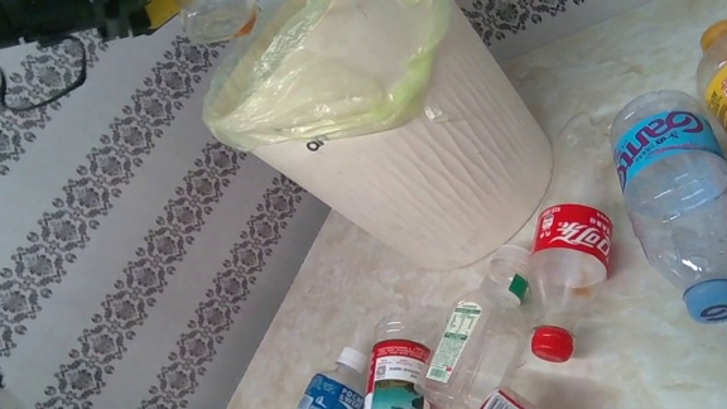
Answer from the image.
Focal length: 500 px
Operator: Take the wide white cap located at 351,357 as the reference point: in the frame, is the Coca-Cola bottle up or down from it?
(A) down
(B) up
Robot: B
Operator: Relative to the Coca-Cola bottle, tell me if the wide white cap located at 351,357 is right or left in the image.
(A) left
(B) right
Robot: A
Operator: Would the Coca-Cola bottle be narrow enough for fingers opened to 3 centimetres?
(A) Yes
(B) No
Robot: B
